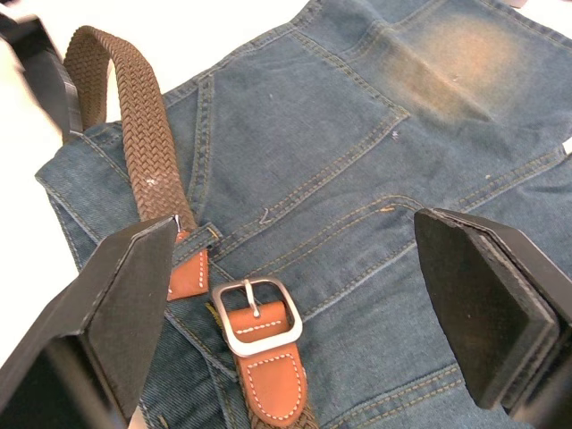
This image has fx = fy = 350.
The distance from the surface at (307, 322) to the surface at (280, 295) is 2.2 centimetres.
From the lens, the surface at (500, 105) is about 28.3 centimetres away.
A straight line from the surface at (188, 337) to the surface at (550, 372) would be 16.4 centimetres long.
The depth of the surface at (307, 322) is 20.2 centimetres.
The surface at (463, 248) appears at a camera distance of 7.5 centimetres.
